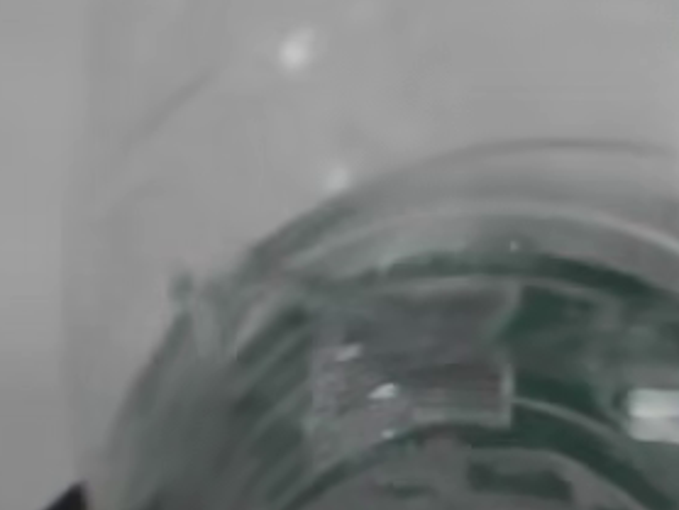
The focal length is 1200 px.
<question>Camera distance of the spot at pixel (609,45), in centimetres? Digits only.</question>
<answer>28.9</answer>
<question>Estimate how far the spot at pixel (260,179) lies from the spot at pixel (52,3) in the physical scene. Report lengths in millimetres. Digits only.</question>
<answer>107</answer>
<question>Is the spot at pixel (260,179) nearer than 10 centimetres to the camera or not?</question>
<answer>no</answer>
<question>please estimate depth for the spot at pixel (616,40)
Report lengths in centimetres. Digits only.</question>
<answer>29.1</answer>
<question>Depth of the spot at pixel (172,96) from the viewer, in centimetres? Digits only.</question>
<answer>29.4</answer>
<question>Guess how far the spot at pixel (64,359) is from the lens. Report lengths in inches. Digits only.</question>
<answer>9.1</answer>
